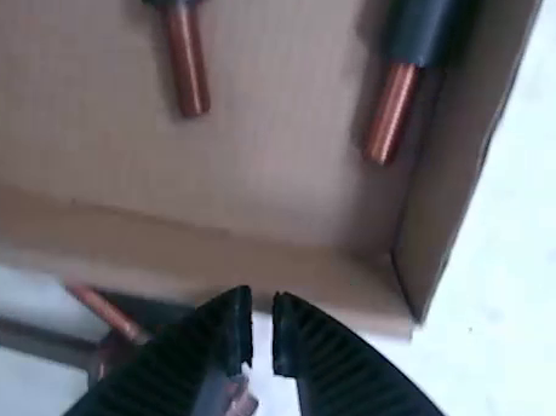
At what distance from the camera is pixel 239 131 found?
0.508ft

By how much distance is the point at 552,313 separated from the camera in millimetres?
167

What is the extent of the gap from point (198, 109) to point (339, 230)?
53 millimetres

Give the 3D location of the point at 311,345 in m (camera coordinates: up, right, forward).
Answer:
(-0.028, 0.007, 0.109)

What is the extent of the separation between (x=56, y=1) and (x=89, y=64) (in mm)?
17

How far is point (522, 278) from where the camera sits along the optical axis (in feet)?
0.539

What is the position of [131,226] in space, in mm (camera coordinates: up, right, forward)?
(-5, -42, 156)

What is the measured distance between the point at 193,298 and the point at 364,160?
2.43 inches

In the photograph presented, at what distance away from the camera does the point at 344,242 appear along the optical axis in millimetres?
162

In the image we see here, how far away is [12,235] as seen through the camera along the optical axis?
13.8 centimetres

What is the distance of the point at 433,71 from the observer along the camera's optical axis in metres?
0.149

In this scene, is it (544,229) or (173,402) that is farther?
(544,229)

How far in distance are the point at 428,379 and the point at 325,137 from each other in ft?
0.282

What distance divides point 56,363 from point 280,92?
108mm

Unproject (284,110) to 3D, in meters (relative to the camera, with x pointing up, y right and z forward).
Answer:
(0.027, 0.002, 0.153)

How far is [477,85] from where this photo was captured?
0.420ft

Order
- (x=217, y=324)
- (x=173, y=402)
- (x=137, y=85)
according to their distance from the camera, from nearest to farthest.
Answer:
(x=173, y=402) < (x=217, y=324) < (x=137, y=85)

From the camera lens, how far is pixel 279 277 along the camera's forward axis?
145 millimetres

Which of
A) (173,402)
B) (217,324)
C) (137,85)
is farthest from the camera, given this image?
(137,85)

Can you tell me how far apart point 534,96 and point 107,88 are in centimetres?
11.8

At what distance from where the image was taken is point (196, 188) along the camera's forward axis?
0.160 m

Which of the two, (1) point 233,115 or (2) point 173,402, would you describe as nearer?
(2) point 173,402

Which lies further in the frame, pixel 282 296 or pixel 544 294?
pixel 544 294
